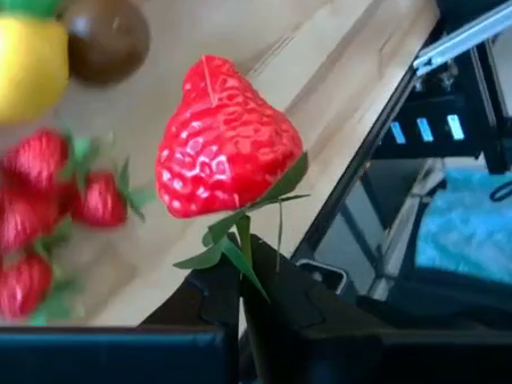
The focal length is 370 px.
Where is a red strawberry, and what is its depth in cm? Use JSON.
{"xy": [224, 140], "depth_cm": 8.1}
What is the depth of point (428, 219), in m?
2.060
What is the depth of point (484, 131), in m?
0.539
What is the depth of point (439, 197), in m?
2.116
